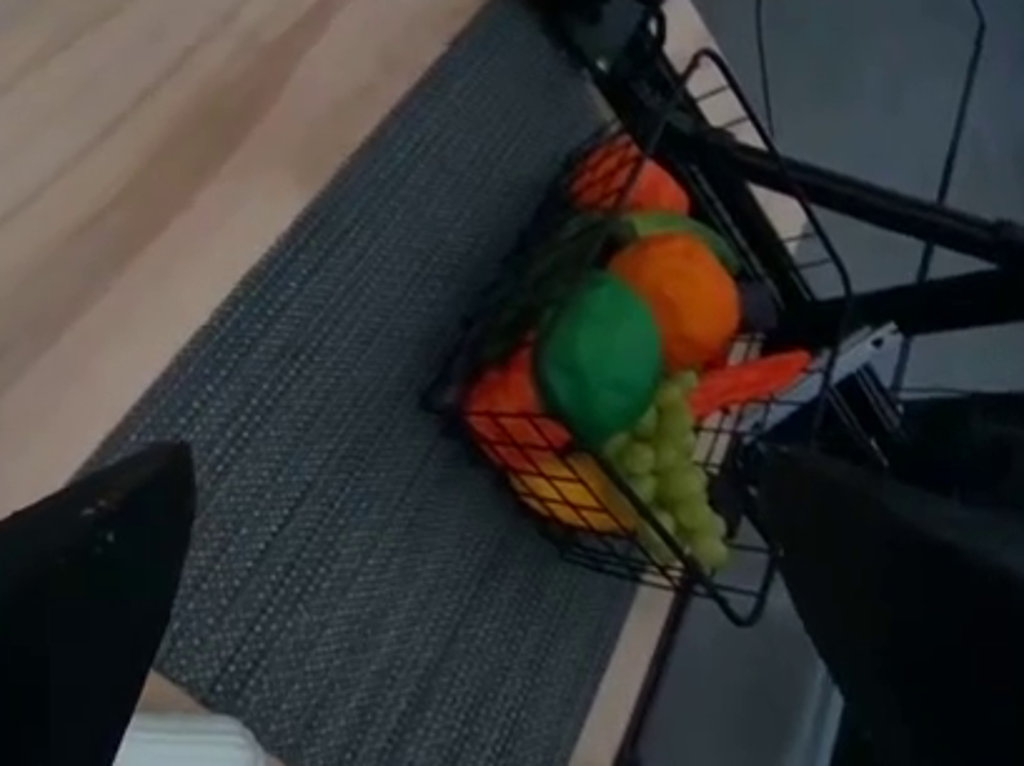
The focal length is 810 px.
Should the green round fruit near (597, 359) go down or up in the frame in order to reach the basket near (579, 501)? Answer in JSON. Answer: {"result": "down"}
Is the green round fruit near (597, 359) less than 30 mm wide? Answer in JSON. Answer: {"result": false}
